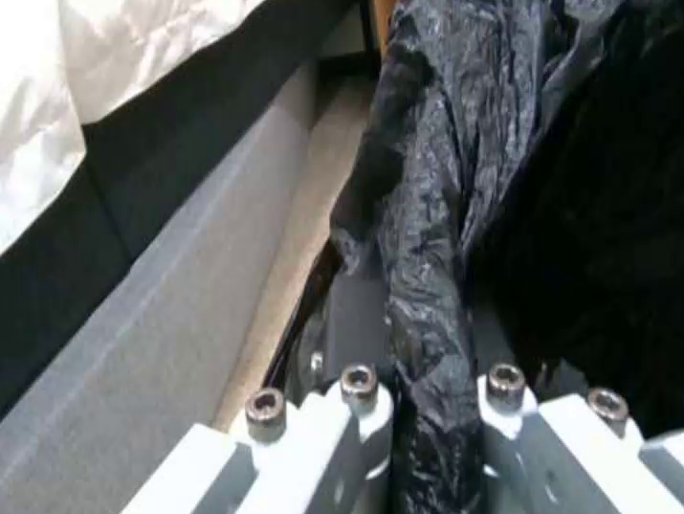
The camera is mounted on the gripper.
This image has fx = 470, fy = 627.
Query: How far apart are the spot at column 281, row 492 and the spot at column 492, row 474 in real space, point to point? Give it in cm.
Result: My estimate is 4.4 cm.
Query: Depth-wise, how much farther is the spot at column 331, row 166 than the spot at column 492, row 474? Give it in cm.
Result: Around 92.9 cm, I think.
Query: Does the spot at column 257, row 39 appear closer to the camera than the spot at column 407, row 249 in this picture? (Y/N)
Result: N.
